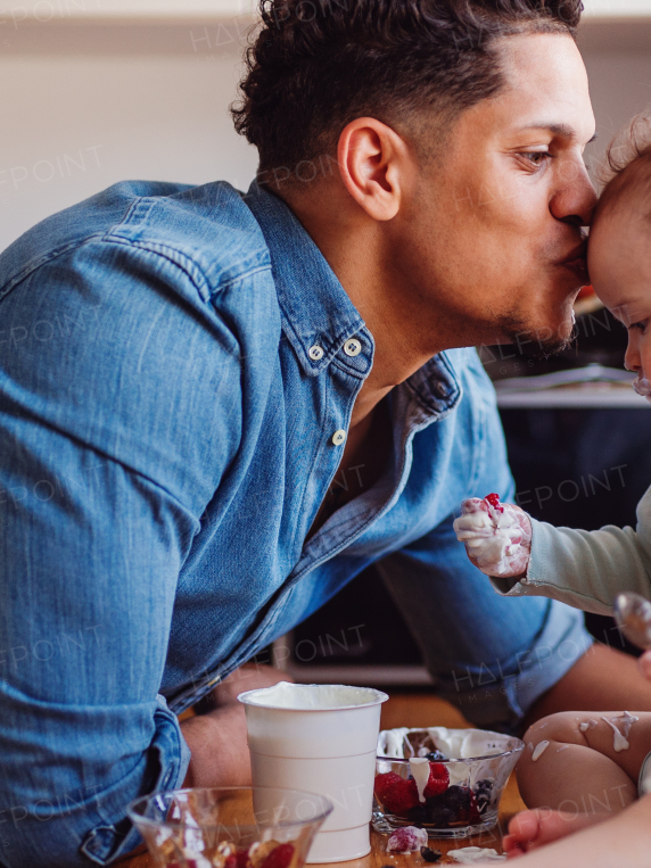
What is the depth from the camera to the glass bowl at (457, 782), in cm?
82.5
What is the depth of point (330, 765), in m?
0.765
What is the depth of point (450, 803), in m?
0.816
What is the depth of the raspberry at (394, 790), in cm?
83.0
